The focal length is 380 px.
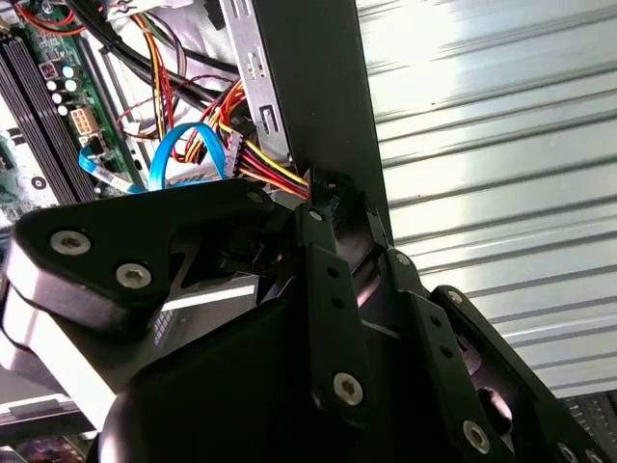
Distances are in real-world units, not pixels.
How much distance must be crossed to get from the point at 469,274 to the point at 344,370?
35.8 centimetres

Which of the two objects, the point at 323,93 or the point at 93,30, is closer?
the point at 323,93

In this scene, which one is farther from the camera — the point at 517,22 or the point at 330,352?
the point at 517,22

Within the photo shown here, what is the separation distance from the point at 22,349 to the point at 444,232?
350 mm

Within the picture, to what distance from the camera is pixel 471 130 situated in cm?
32.6

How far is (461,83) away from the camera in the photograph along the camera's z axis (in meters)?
0.309

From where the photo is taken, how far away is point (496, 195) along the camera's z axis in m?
0.351

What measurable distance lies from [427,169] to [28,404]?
1.105 feet

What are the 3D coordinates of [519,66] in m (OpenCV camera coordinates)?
(0.170, -0.132, 0.304)

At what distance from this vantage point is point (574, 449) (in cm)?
8.0

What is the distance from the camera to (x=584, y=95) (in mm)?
313

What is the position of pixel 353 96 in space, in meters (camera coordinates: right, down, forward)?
(0.018, -0.052, 0.149)

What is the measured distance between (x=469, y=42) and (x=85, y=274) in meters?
0.323

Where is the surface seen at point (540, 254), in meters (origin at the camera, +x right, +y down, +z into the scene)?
(0.233, 0.024, 0.378)

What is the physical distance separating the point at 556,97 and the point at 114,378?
372 millimetres

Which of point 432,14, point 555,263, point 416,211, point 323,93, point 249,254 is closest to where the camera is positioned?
point 249,254

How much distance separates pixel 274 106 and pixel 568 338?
17.37 inches

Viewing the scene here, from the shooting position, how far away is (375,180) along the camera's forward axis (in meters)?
0.163

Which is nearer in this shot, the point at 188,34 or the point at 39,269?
the point at 39,269

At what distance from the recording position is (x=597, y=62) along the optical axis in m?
0.302

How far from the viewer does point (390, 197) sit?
0.352 m

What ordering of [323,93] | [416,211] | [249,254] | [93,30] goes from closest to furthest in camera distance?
[249,254]
[323,93]
[93,30]
[416,211]

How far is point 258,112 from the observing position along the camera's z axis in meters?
0.155
